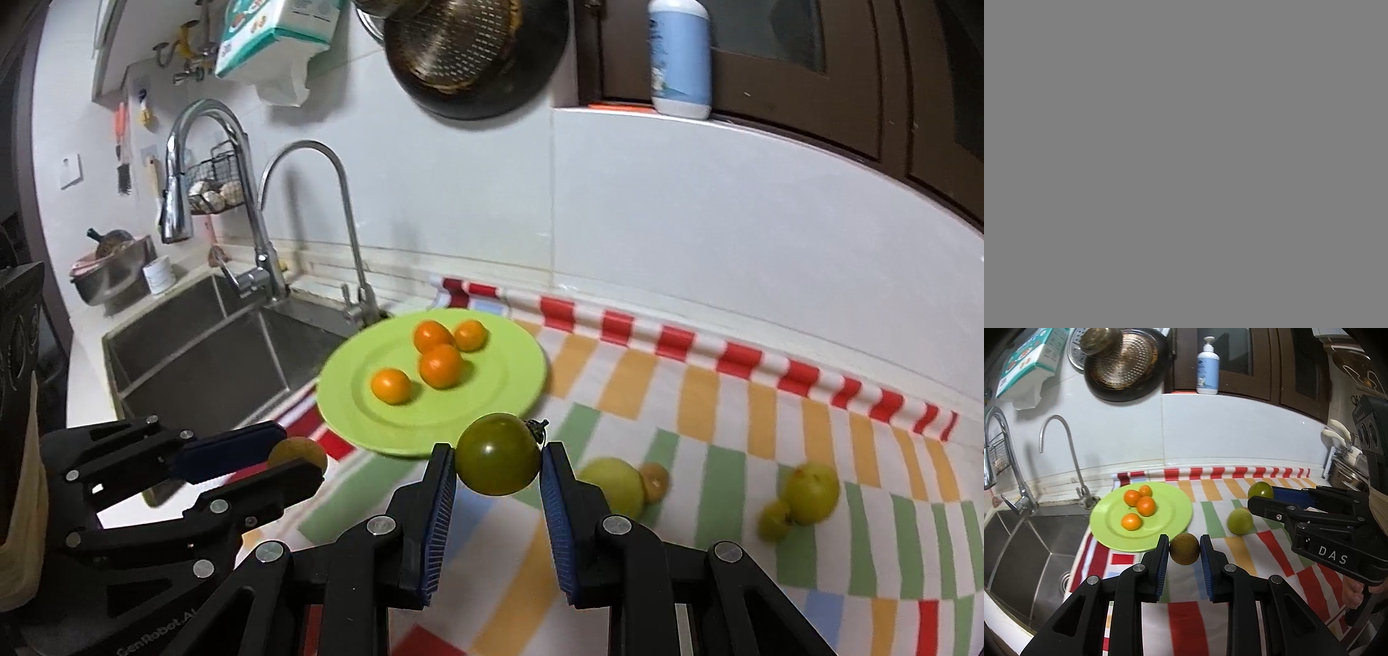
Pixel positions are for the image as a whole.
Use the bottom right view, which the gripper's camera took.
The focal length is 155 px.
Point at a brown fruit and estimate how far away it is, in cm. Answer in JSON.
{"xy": [1184, 549], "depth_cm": 11.4}
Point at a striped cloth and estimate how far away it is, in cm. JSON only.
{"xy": [1186, 613], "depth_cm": 16.3}
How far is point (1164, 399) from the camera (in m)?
0.33
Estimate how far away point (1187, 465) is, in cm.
44.5
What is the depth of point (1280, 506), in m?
0.11
